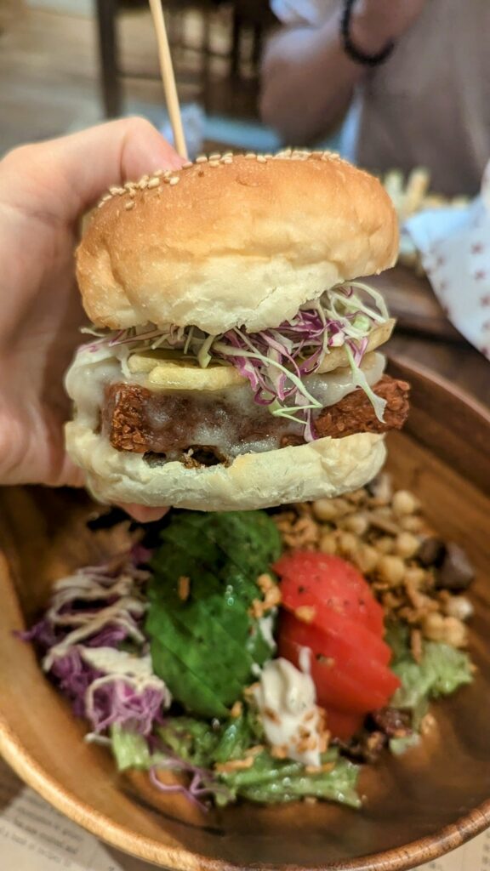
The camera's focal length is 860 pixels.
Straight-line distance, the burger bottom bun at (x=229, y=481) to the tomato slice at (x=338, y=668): 109 mm.
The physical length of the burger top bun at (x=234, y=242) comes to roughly 96 mm.
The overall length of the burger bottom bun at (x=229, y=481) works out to 94 mm.
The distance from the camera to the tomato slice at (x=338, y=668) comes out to 334 mm.
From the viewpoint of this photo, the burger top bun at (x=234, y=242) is 247 mm away.
